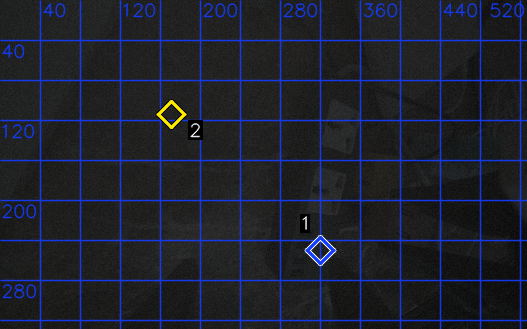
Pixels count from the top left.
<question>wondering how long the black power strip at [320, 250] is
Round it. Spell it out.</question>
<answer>sixteen centimetres</answer>
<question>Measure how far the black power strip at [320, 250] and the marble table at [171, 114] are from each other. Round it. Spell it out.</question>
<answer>fifteen centimetres</answer>
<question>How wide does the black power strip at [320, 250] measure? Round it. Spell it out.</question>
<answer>six centimetres</answer>
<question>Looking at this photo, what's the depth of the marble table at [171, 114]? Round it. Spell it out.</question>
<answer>twelve centimetres</answer>
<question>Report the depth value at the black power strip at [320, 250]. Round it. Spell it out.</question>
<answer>fifteen centimetres</answer>
